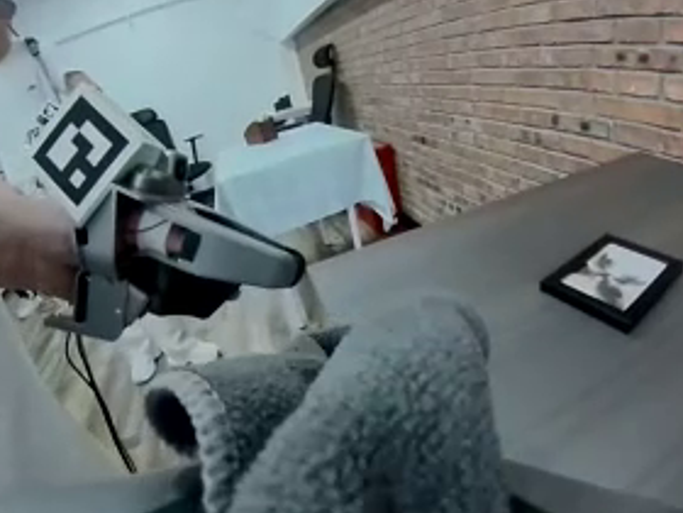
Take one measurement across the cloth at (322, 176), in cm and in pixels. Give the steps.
True span ≈ 64.8 cm
Opposite edges: (215, 186), (381, 171)
Span in the image = √((381 - 215)² + (186 - 171)²) = 167 px
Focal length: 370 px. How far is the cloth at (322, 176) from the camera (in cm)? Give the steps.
Depth = focal length · true span / span in the image = 370 · 64.8 / 167 = 143.6 cm
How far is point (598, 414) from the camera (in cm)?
26.4
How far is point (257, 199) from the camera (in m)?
1.372
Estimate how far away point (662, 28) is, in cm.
55.7
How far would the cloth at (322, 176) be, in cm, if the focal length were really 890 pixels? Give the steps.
Depth = focal length · true span / span in the image = 890 · 64.8 / 167 = 345.3 cm
